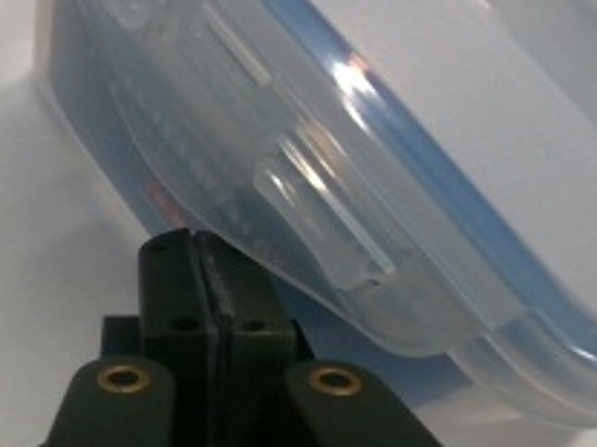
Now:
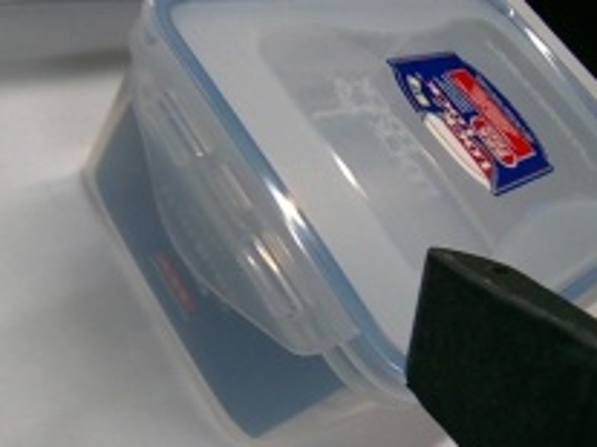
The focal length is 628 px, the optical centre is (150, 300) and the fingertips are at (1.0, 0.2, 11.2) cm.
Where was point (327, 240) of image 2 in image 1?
[426, 120]
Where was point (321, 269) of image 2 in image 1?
[423, 182]
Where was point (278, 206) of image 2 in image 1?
[320, 66]
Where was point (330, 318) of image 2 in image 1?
[455, 284]
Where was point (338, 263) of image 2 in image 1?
[458, 165]
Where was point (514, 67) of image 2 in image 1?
out of view
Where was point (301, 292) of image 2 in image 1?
[386, 235]
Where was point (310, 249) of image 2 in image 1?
[394, 143]
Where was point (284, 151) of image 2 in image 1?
out of view
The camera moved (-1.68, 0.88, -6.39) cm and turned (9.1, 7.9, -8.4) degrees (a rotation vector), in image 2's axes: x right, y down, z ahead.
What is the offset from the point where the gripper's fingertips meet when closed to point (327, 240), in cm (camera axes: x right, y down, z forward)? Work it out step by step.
Match in image 1: (426, 120)
Lens distortion: small
Corrected for the turn = (426, 120) rotated by (-9.1, -7.9, 8.4) degrees = (337, 263)
Disparity in y = 263 − 240 = 23 px
Pixels from centre = 263 − 300 = -37 px
Depth = (focal length × move down − pixels from centre × move ahead) ÷ disparity = (628 × 0.88 − (-37) × (-6.39)) ÷ 23 = (552.64 − 236.43) ÷ 23 = 316.21 ÷ 23 = 13.7 cm
Right of the camera = (x − centre x) × depth ÷ focal length = (327 − 150) × 13.7 ÷ 628 = 3.9 cm
Down from the camera = (y − centre y) × depth ÷ focal length = (240 − 300) × 13.7 ÷ 628 = -1.3 cm
From the fingertips = (right, down, depth) − fingertips = (3.9, -1.3, 13.7) − (1.0, 0.2, 11.2) = (2.9, -1.5, 2.5) cm
Between the fingers? no
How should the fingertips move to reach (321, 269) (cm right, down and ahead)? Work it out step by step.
Match in image 1: (423, 182)
Lens distortion: small
Corrected for the turn = (423, 182) rotated by (-9.1, -7.9, 8.4) degrees = (329, 318)
Disparity in y = 318 − 269 = 49 px
Pixels from centre = 318 − 300 = 18 px
Depth = (focal length × move down − pixels from centre × move ahead) ÷ disparity = (628 × 0.88 − 18 × (-6.39)) ÷ 49 = (552.64 − (-115.02)) ÷ 49 = 667.66 ÷ 49 = 13.6 cm
Right of the camera = (x − centre x) × depth ÷ focal length = (321 − 150) × 13.6 ÷ 628 = 3.7 cm
Down from the camera = (y − centre y) × depth ÷ focal length = (269 − 300) × 13.6 ÷ 628 = -0.7 cm
From the fingertips = (right, down, depth) − fingertips = (3.7, -0.7, 13.6) − (1.0, 0.2, 11.2) = (2.7, -0.9, 2.4) cm
Between the fingers? no
